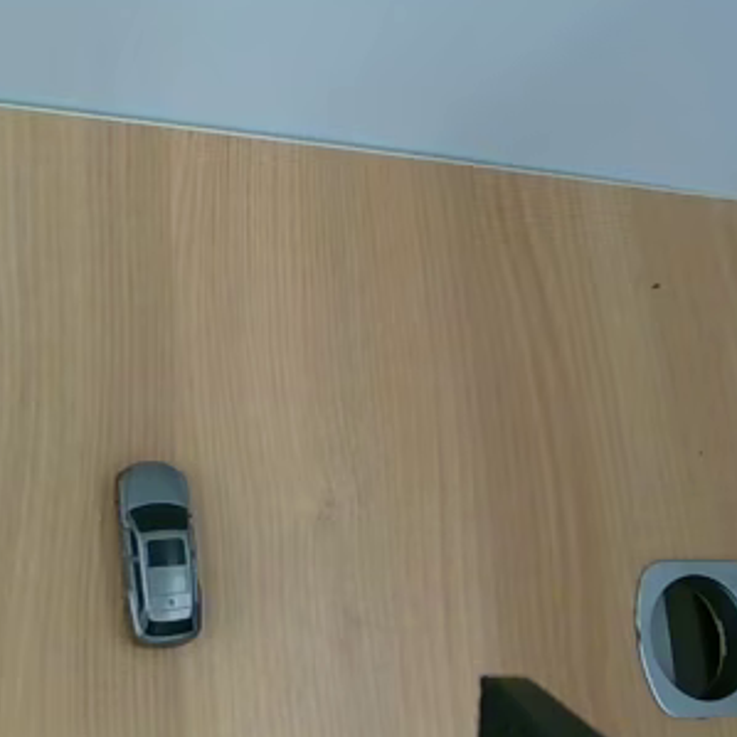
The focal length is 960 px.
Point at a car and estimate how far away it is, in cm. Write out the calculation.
Pixel: (154, 491)
Edges: (149, 461), (169, 645)
Size in pixels = √((169 - 149)² + (645 - 461)²) = 185 px
Actual size ≈ 6.7 cm
Distance from the camera = focal length × actual size / size in pixels = 960 × 6.7 / 185 = 34.8 cm
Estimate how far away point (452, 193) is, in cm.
44.5
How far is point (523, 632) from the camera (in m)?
0.400
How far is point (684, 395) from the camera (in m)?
0.459
